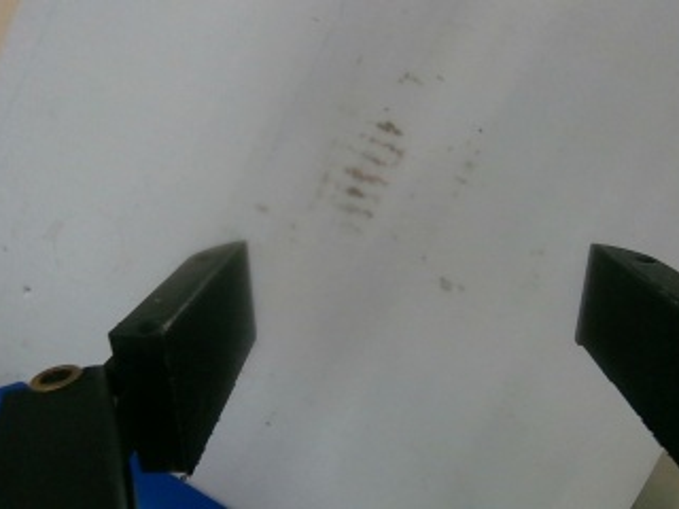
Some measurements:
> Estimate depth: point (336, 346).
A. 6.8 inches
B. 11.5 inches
B. 11.5 inches
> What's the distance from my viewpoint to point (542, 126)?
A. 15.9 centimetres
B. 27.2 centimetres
B. 27.2 centimetres
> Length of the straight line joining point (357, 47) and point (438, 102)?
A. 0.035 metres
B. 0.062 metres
B. 0.062 metres
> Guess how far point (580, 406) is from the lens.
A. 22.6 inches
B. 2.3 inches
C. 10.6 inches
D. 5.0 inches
C. 10.6 inches
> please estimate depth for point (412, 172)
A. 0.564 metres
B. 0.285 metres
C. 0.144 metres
B. 0.285 metres
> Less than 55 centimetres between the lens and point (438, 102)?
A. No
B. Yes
B. Yes
